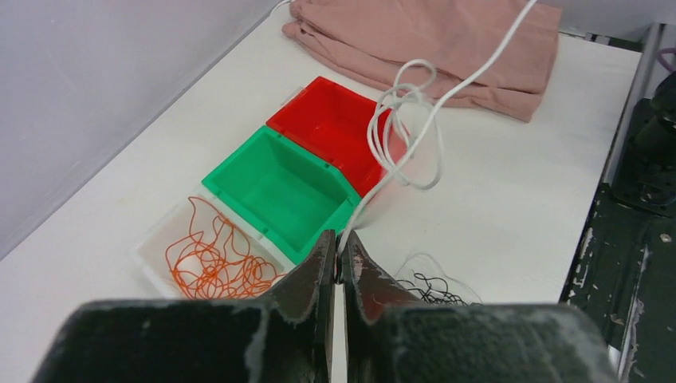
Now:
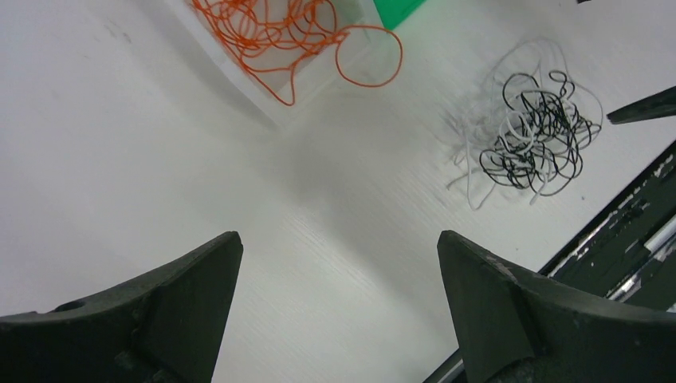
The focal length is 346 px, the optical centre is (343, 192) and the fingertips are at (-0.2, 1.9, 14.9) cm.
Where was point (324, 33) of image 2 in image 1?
[265, 283]
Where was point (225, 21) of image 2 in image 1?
[199, 290]
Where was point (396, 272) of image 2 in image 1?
out of view
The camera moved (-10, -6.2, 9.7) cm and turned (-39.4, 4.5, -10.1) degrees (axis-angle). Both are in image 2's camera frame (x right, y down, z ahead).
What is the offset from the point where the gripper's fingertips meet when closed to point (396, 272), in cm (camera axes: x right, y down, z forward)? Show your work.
In image 1: out of view, so can't triangulate
Depth by eye ≈ 34.5 cm
Right of the camera = (x − centre x) × depth / focal length = (396 − 343) × 34.5 / 346 = 5.3 cm
Down from the camera = (y − centre y) × depth / focal length = (272 − 192) × 34.5 / 346 = 8.0 cm
From the fingertips = (right, down, depth) − fingertips = (5.3, 8.0, 34.5) − (-0.2, 1.9, 14.9) = (5.5, 6.1, 19.6) cm
Between the fingers? no
